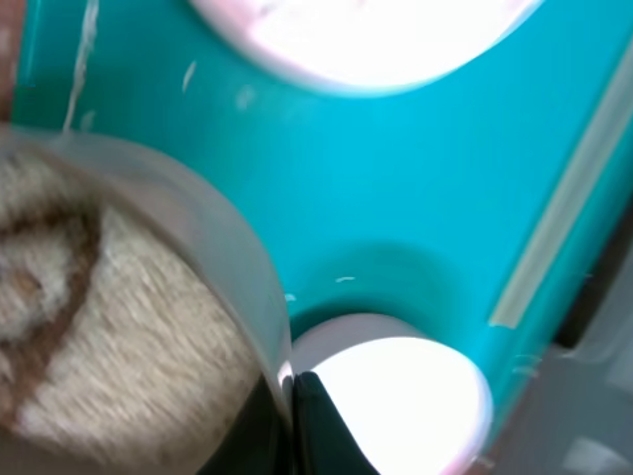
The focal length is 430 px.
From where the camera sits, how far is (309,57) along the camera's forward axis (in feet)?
0.595

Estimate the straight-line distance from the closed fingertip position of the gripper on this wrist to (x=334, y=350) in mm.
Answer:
112

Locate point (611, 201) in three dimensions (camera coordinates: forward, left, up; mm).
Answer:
(257, -170, 21)

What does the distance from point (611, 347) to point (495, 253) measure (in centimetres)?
8.8

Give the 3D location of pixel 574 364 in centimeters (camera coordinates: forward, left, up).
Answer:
(28.2, -16.5, -8.1)

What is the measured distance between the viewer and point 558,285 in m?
0.270

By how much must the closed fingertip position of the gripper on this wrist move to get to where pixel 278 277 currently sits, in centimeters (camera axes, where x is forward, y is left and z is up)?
(13.3, 1.3, 1.3)

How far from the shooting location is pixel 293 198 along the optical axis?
21.5 cm

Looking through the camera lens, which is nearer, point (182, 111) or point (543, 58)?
point (182, 111)

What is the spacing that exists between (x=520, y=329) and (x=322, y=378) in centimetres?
15.1

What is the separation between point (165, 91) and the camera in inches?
7.21

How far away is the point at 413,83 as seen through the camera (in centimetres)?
21.2

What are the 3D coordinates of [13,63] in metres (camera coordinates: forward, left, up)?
(0.165, 0.123, 0.070)

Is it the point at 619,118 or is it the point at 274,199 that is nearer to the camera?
the point at 274,199

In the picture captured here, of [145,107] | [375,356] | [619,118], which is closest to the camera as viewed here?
[145,107]

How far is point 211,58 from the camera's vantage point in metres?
0.184

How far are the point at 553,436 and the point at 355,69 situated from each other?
0.267 meters

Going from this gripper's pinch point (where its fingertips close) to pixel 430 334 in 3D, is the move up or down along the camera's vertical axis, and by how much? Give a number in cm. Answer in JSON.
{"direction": "down", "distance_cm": 2.6}

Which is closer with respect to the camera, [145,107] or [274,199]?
[145,107]

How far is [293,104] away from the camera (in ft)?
0.655

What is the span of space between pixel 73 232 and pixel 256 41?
10.9cm

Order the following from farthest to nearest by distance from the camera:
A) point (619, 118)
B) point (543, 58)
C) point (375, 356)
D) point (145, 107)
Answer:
point (619, 118) > point (543, 58) > point (375, 356) > point (145, 107)

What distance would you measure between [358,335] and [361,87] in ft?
0.392

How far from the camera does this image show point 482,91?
0.733 ft

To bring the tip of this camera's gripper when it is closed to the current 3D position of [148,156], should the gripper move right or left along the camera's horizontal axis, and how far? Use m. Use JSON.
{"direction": "left", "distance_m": 0.068}

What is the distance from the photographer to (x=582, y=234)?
0.262m

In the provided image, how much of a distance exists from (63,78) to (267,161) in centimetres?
9.2
